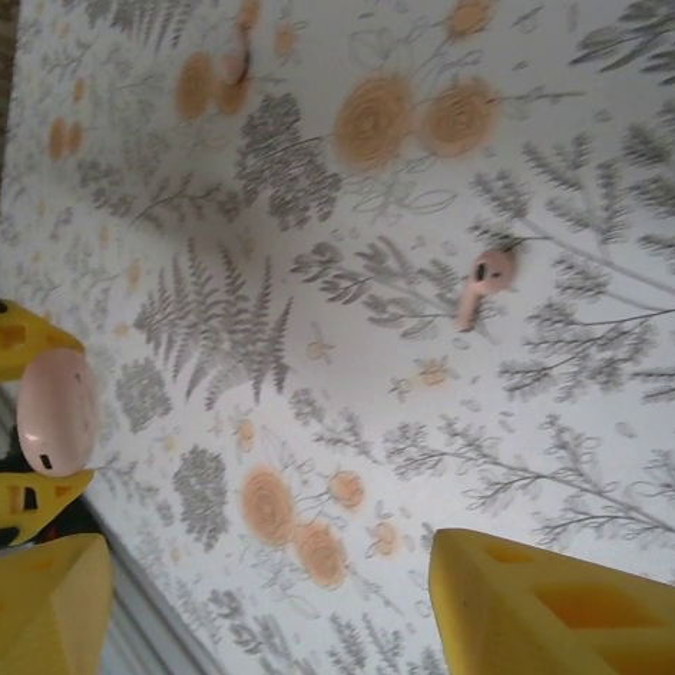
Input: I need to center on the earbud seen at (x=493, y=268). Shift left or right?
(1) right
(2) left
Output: (1)
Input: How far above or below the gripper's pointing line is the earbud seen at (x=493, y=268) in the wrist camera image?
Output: up: 1.5 centimeters
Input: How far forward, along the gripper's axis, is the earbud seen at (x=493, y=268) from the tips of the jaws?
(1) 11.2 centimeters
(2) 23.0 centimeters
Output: (1)
